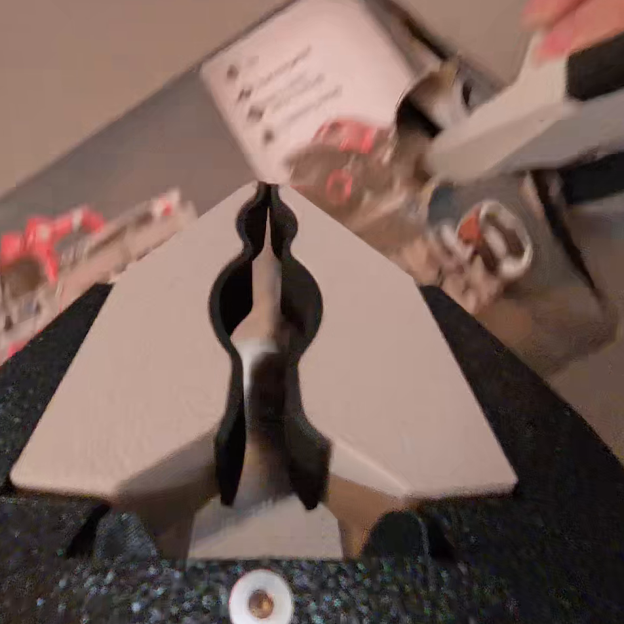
Question: the depth at point 73,390 in cm? Answer in JSON.
Answer: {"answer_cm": 7.6}

Question: ok so point 129,147 and point 462,447, which one is further away from the camera in this shot
Answer in JSON.
Answer: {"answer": "point 129,147"}

Question: camera to point 120,302 distance pls
(Unit: cm) Answer in JSON.
Answer: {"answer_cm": 9.0}

Question: What's the z-distance of point 474,233 from the camera in cm? Answer in JSON.
Answer: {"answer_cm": 14.9}

Question: how far away is point 506,493 from point 129,147
(Unit: cm) Answer in JSON.
Answer: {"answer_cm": 15.6}

Question: Roughly how far is point 73,390 from point 120,302 in the actual scene in cm? Answer in JSON.
Answer: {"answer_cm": 2.0}

Question: How far off is point 506,493 from whoever took this picture in cm? Answer in JSON.
Answer: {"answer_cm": 7.0}

Question: Estimate depth: point 84,422. (Unit: cm) Answer in JSON.
Answer: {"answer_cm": 7.2}

